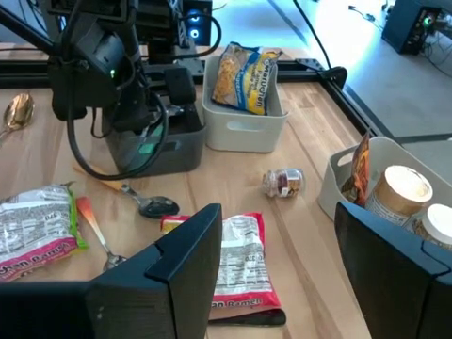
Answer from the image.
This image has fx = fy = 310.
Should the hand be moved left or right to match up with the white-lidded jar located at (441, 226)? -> right
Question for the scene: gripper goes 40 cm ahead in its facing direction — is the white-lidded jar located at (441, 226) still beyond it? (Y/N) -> N
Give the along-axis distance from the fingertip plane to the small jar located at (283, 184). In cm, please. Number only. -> 31
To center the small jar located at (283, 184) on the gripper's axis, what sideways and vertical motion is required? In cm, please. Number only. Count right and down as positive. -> 3, 12
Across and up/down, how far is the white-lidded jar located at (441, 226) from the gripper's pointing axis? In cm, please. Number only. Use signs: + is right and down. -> 19, 12
